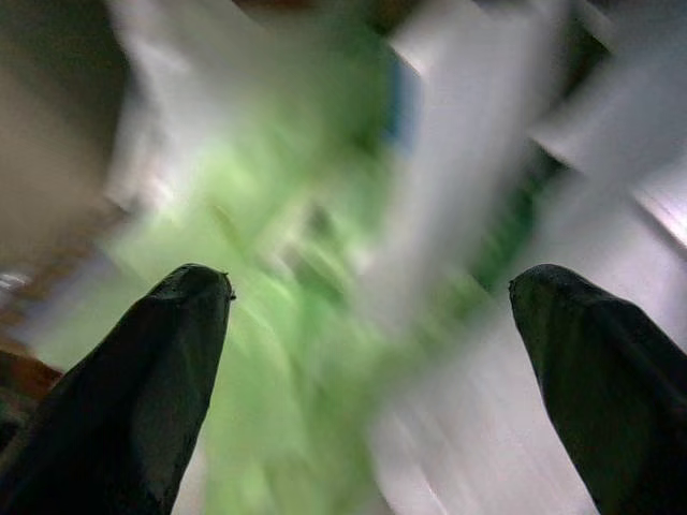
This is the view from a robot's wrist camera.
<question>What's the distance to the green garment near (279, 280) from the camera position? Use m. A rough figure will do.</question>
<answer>~0.35 m</answer>
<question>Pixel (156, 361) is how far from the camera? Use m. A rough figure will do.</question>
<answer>~0.06 m</answer>
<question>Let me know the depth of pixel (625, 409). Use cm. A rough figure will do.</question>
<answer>~6 cm</answer>
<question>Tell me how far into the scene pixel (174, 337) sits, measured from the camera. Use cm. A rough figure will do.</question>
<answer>~7 cm</answer>
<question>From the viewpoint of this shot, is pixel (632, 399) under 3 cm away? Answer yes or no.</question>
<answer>no</answer>
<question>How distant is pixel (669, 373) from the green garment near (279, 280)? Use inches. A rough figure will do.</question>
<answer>~12 in</answer>
